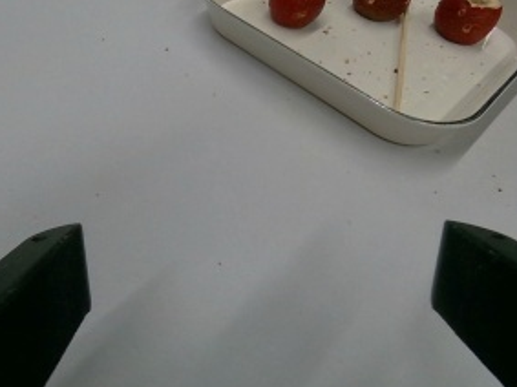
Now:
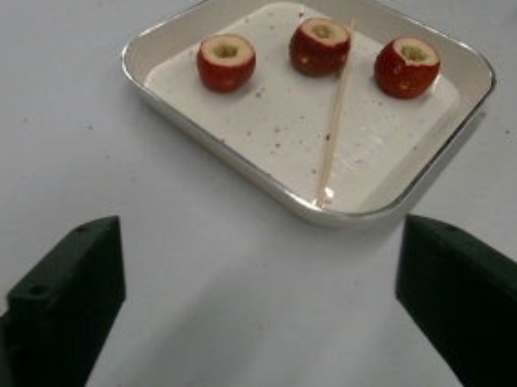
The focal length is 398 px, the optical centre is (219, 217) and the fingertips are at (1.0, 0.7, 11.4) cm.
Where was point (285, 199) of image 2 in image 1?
[363, 109]
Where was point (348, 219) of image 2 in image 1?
[426, 125]
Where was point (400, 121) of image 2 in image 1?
[462, 62]
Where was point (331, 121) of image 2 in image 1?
[398, 57]
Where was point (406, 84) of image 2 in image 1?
[469, 27]
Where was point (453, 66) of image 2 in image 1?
[508, 19]
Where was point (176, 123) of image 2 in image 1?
[250, 49]
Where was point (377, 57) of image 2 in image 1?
[439, 3]
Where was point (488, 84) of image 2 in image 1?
out of view
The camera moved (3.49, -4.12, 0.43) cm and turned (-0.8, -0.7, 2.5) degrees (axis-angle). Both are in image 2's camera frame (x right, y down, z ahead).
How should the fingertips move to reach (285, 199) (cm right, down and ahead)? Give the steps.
Match in image 1: (363, 109)
Lens distortion: small
With the camera's turn undone = (363, 109) rotated by (0.8, 0.7, -2.5) degrees = (364, 96)
Parallax in y = 96 - 199 = -103 px
Pixels from centre = 96 - 217 = -121 px
Depth = (focal length * move down - pixels from centre * move ahead) / parallax = (398 * (-4.12) - (-121) * 0.43) / (-103) = (-1639.76 - (-52.03)) / (-103) = -1587.73 / (-103) = 15.4 cm
Right of the camera = (x - centre x) * depth / focal length = (285 - 219) * 15.4 / 398 = 2.6 cm
Down from the camera = (y - centre y) * depth / focal length = (199 - 217) * 15.4 / 398 = -0.7 cm
Offset = (right, down, depth) - fingertips = (2.6, -0.7, 15.4) - (1.0, 0.7, 11.4) = (1.6, -1.4, 4.0) cm
Between the fingers? no
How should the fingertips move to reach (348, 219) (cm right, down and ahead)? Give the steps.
Match in image 1: (426, 125)
Lens distortion: small
With the camera's turn undone = (426, 125) rotated by (0.8, 0.7, -2.5) degrees = (429, 109)
Parallax in y = 109 - 219 = -110 px
Pixels from centre = 109 - 217 = -108 px
Depth = (focal length * move down - pixels from centre * move ahead) / parallax = (398 * (-4.12) - (-108) * 0.43) / (-110) = (-1639.76 - (-46.44)) / (-110) = -1593.32 / (-110) = 14.5 cm
Right of the camera = (x - centre x) * depth / focal length = (348 - 219) * 14.5 / 398 = 4.7 cm
Down from the camera = (y - centre y) * depth / focal length = (219 - 217) * 14.5 / 398 = 0.1 cm
Offset = (right, down, depth) - fingertips = (4.7, 0.1, 14.5) - (1.0, 0.7, 11.4) = (3.7, -0.6, 3.1) cm
Between the fingers? no
